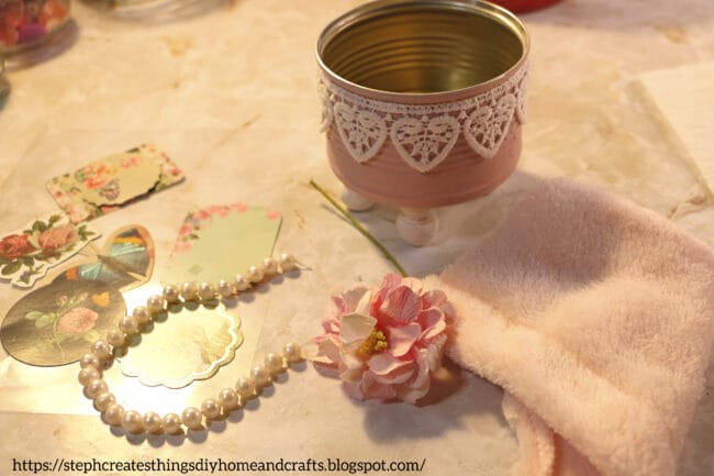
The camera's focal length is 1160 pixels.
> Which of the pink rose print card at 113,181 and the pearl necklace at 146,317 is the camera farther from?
pink rose print card
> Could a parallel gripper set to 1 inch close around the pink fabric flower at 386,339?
no
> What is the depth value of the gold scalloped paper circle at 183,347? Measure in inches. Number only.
18.0
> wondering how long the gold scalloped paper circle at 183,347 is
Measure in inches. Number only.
2.0
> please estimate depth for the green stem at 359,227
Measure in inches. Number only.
19.7
